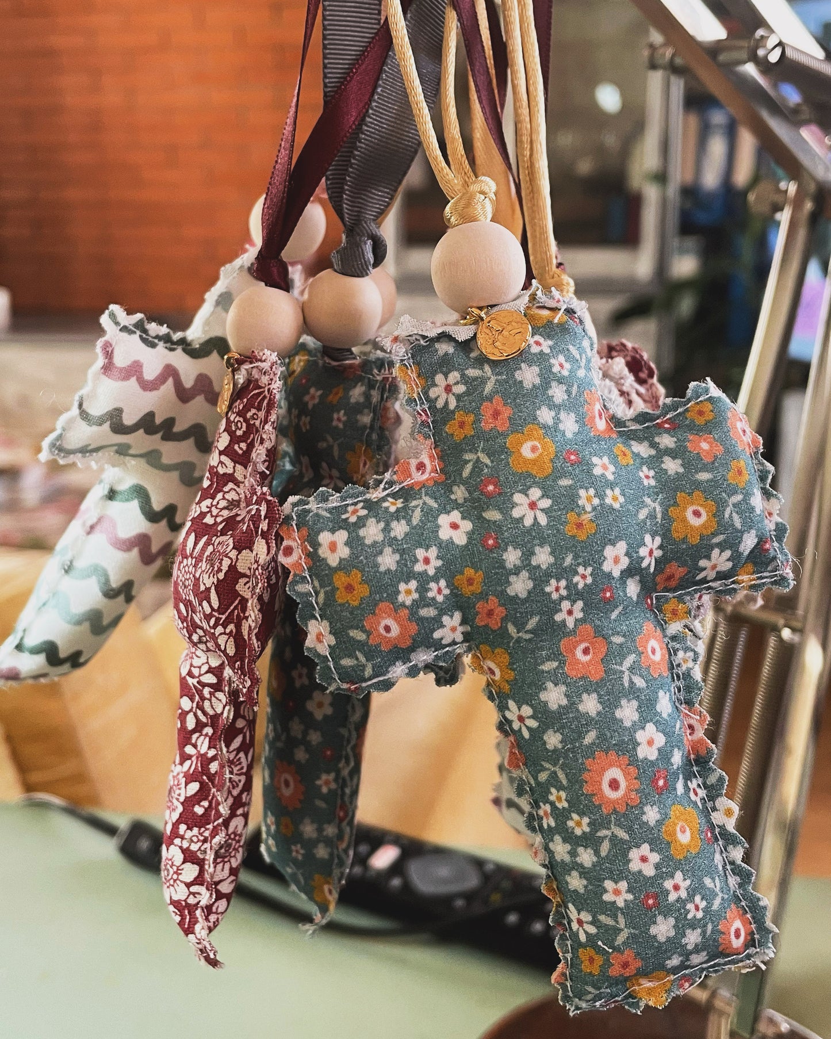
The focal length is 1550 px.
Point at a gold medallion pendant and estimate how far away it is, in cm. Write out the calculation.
Pixel: (501, 332)
Edges: (470, 318), (528, 342)
Size in the image = sqrt((528 - 470)^2 + (342 - 318)^2) = 63 px
Real size: about 1.4 cm
Depth = focal length * real size / size in the image = 1550 * 1.4 / 63 = 34.4 cm
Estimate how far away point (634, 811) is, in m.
0.337
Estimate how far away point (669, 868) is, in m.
0.340
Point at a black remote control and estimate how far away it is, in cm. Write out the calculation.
Pixel: (445, 892)
Edges: (252, 835), (555, 929)
Size in the image = sqrt((555 - 252)^2 + (929 - 835)^2) = 317 px
Real size: about 10.9 cm
Depth = focal length * real size / size in the image = 1550 * 10.9 / 317 = 53.3 cm
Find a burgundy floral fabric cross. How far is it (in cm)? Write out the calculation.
Pixel: (220, 654)
Edges: (195, 950), (253, 355)
Size in the image = sqrt((253 - 195)^2 + (950 - 355)^2) = 598 px
Real size: about 13.7 cm
Depth = focal length * real size / size in the image = 1550 * 13.7 / 598 = 35.5 cm
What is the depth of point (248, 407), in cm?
35.5
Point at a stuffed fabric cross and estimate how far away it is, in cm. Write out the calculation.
Pixel: (568, 631)
Edges: (464, 331), (688, 985)
Size in the image = sqrt((688 - 464)^2 + (985 - 331)^2) = 691 px
Real size: about 15.0 cm
Depth = focal length * real size / size in the image = 1550 * 15.0 / 691 = 33.6 cm
